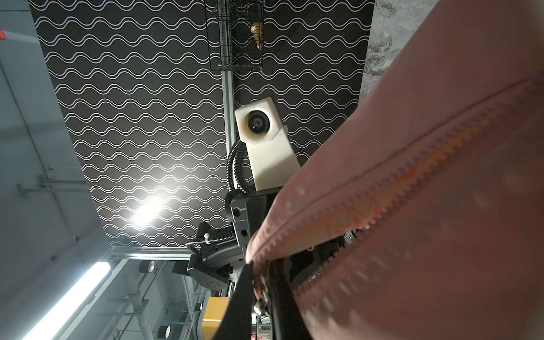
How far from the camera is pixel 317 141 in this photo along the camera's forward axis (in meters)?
0.654

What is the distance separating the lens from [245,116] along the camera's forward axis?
15.8 centimetres

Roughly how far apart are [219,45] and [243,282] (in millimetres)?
591

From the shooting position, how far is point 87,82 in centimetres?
59.2

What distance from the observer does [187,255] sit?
789 mm

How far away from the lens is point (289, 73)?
0.584m

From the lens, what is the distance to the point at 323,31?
546 mm

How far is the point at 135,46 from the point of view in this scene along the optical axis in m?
0.561

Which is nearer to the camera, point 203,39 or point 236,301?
point 236,301

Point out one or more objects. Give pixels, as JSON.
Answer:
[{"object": "zipper", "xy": [412, 173]}]

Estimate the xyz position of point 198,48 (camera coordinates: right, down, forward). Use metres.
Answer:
(-0.187, -0.324, 0.561)

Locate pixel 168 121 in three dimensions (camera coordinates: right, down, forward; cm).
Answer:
(-31.0, -13.8, 63.1)

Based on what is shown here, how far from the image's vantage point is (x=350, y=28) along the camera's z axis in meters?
0.542

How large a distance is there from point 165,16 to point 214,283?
0.659 metres

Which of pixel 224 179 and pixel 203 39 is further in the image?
pixel 224 179

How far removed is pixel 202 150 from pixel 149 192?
266mm

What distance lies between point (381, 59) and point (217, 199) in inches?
25.19

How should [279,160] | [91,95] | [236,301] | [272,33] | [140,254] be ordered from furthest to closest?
[140,254]
[91,95]
[272,33]
[279,160]
[236,301]
